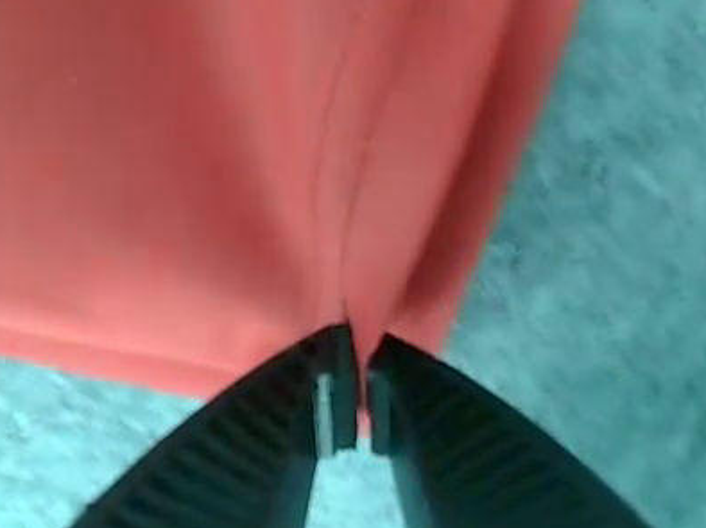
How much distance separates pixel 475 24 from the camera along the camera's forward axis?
4.25 inches

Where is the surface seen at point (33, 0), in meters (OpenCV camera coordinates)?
(-0.043, -0.036, 0.111)

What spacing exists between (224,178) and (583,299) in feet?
0.21

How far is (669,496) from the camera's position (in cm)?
15.6

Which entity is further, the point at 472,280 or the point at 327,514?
the point at 327,514

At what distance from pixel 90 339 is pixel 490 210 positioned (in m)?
0.07

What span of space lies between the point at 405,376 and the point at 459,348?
26 mm

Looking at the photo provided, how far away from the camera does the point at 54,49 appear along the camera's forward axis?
11.3 cm

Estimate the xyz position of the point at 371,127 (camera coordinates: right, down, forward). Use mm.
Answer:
(3, -20, 116)

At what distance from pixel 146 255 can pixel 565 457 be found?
0.07 m

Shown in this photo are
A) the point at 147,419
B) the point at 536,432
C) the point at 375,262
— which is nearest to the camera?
the point at 536,432

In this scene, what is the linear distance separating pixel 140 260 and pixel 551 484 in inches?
2.69

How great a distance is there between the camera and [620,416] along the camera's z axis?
0.486 feet

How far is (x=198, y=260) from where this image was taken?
126mm

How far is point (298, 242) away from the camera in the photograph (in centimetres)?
12.5

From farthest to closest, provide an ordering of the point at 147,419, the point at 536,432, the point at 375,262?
the point at 147,419 → the point at 375,262 → the point at 536,432

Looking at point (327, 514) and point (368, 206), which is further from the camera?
point (327, 514)

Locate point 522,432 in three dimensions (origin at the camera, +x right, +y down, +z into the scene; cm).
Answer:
(2.2, 2.2, 10.4)

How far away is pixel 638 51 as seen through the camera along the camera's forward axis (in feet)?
0.38

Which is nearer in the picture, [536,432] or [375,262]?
[536,432]

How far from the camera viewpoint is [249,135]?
0.388ft

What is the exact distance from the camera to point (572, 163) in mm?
125

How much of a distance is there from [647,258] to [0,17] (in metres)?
0.10
